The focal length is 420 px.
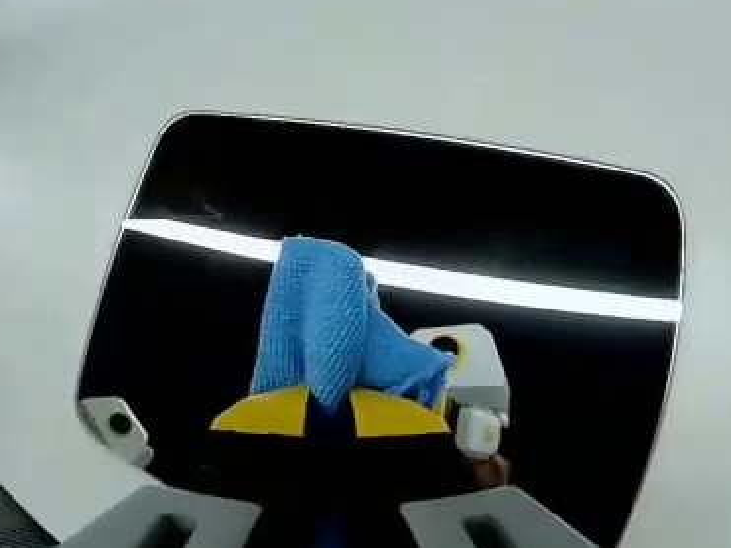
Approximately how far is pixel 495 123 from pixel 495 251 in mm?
53

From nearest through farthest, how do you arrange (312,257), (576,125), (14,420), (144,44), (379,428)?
(379,428)
(312,257)
(576,125)
(14,420)
(144,44)

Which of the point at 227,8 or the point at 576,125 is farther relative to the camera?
the point at 227,8

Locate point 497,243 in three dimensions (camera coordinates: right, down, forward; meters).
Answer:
(0.046, -0.009, 0.139)

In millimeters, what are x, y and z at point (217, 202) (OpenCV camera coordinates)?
(-61, -29, 162)

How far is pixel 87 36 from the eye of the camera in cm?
22.4

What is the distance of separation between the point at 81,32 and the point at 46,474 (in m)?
0.319

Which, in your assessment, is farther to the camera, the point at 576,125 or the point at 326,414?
the point at 576,125

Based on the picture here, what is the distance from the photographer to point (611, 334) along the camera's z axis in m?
0.125

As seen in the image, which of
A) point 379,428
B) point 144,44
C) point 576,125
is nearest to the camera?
point 379,428

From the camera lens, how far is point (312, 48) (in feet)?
0.586

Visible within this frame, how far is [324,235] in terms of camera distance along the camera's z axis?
15.1 centimetres

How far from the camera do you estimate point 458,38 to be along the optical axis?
16.5 centimetres

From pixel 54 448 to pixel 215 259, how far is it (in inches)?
5.66

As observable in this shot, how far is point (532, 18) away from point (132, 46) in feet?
0.793

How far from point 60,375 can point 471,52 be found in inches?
10.07

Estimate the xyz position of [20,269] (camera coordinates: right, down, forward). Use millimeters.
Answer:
(-205, 7, 187)

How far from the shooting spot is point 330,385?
0.109 metres

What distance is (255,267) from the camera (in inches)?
6.04

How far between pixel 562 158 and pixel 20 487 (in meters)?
0.323

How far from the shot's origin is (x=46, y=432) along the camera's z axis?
0.162 m

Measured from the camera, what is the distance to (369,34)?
17.4 centimetres

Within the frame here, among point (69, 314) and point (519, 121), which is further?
point (69, 314)
